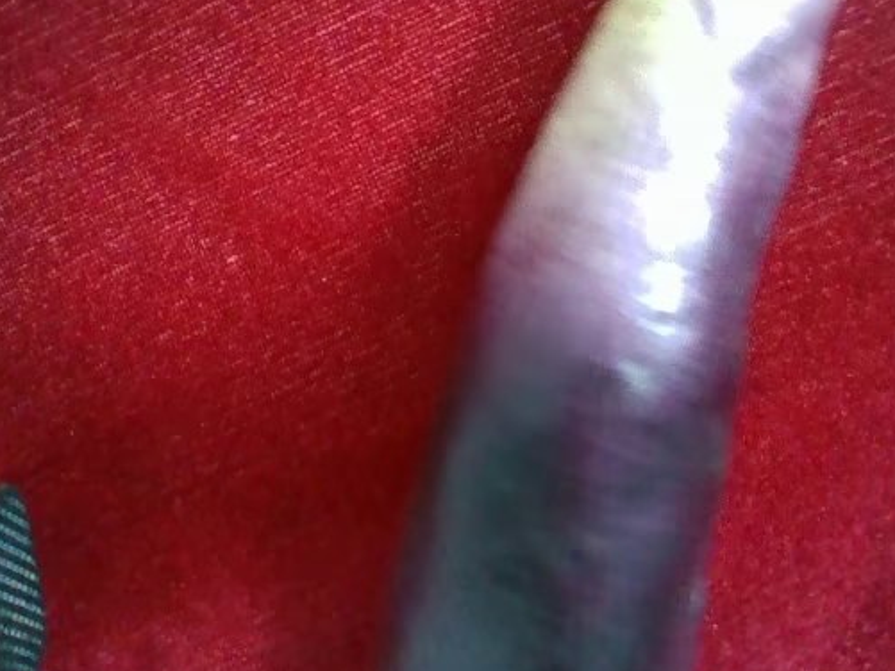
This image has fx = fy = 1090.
Does the TCP fall short of the eggplant @ column 661, row 275 after 5.9 cm along its heading? Reply YES or NO. NO
is the gripper right of the eggplant @ column 661, row 275
Reply YES or NO. NO
In this camera frame, is the eggplant @ column 661, row 275 above or below where the gripper is pointing, i.e. should it move up or down? up
